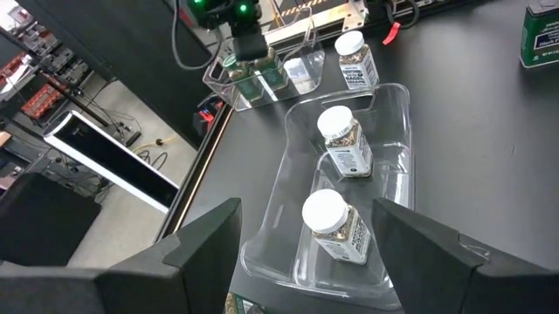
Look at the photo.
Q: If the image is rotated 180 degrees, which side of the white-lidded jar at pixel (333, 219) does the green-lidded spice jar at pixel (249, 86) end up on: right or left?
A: Right
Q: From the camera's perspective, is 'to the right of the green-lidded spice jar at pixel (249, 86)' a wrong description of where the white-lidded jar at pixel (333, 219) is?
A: No
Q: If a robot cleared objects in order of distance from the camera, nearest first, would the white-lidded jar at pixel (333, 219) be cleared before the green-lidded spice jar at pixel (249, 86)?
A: Yes
